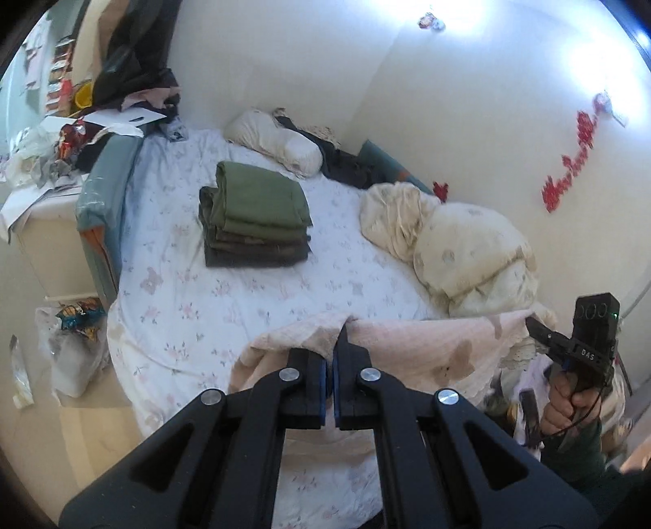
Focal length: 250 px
camera range to the white floral sheet at pixel (244,293) - 24 inches
the white floral sheet at pixel (244,293) to the cream duvet at pixel (460,248) straight line - 30 inches
shallower of point (364,75) and point (364,230) - Point (364,230)
the cream duvet at pixel (460,248) or point (472,151) nearer camera - The cream duvet at pixel (460,248)
nearest to cam (point (267,117)|point (194,300)) - Point (194,300)
point (349,219) camera depth - 44 inches
